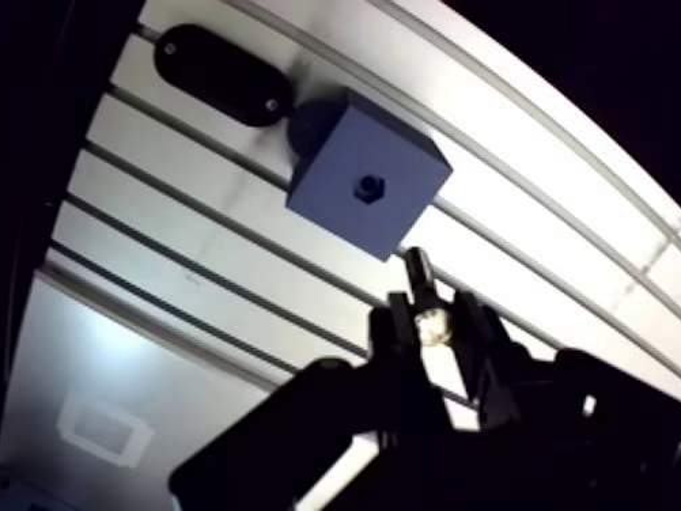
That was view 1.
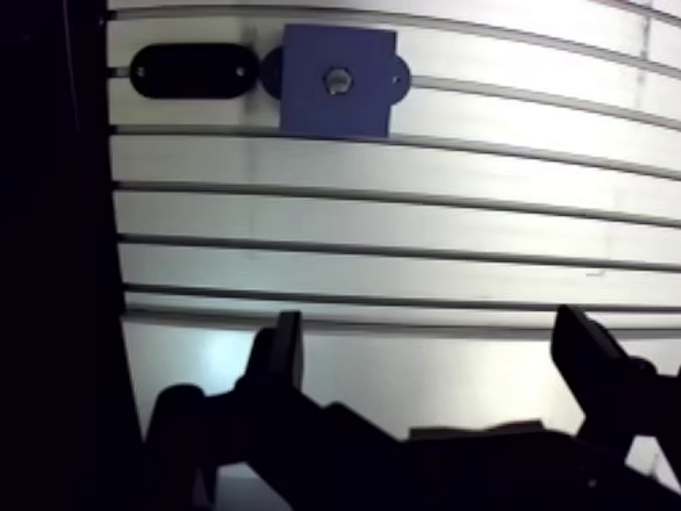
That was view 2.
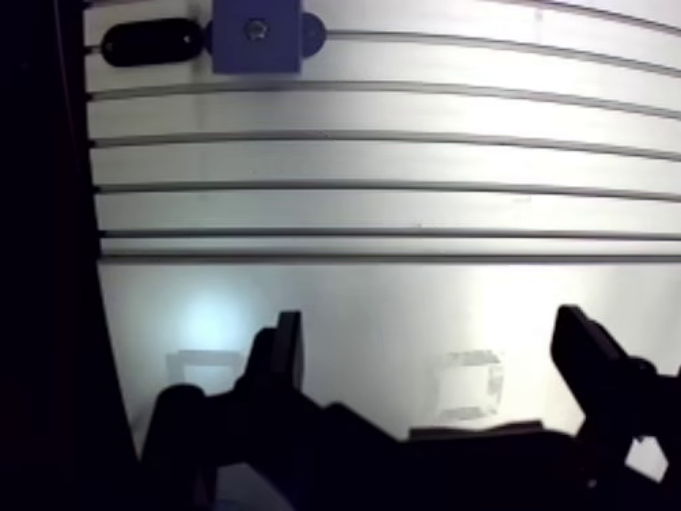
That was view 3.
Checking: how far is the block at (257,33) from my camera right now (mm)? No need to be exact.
~407 millimetres

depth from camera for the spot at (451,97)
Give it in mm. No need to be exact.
~496 millimetres

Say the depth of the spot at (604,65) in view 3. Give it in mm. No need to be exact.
~484 millimetres

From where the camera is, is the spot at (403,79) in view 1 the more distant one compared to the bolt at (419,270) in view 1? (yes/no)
Yes

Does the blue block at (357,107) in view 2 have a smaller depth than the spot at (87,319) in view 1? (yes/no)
Yes

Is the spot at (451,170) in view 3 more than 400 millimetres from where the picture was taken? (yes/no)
Yes

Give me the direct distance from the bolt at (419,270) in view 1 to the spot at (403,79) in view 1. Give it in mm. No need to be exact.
~203 millimetres

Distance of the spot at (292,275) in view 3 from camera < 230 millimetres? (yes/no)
No

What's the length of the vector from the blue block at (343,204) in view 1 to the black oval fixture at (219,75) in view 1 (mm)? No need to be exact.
~125 millimetres

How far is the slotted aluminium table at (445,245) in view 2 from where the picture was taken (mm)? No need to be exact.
~459 millimetres

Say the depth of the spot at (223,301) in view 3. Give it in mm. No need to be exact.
~548 millimetres

